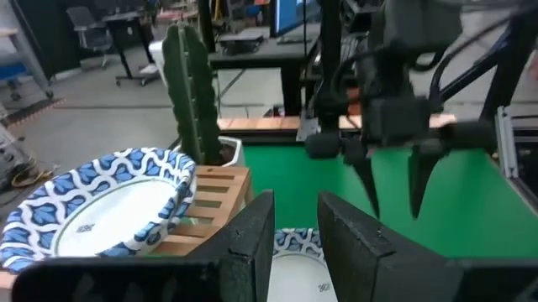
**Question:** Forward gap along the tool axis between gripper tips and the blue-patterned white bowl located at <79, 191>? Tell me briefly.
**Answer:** Roughly 18.0 cm.

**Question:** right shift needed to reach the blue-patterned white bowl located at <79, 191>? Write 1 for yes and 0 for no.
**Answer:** 0

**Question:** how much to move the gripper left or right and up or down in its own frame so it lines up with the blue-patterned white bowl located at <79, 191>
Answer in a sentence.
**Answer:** The gripper should go 23.2 cm to the left and 9.2 cm down.

